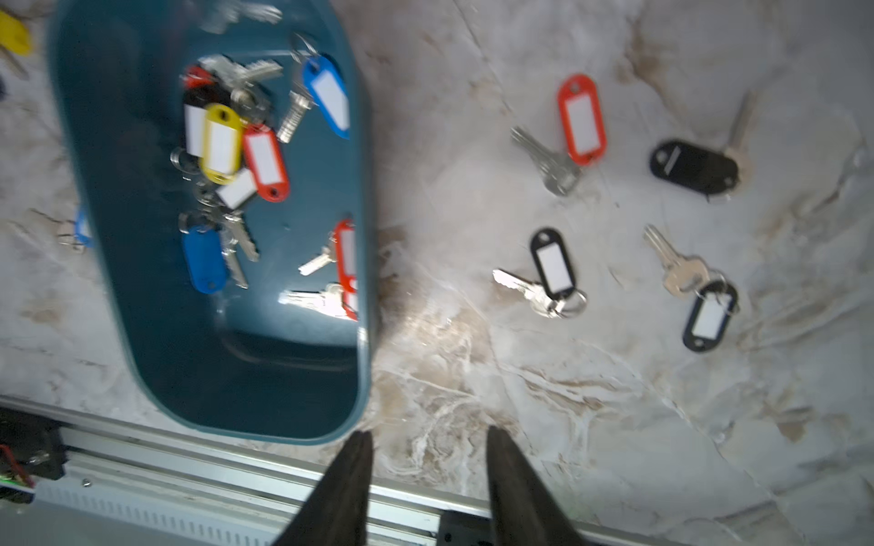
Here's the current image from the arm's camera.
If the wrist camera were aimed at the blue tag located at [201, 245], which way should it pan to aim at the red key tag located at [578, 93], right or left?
right

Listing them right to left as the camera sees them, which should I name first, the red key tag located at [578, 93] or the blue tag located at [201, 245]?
the red key tag

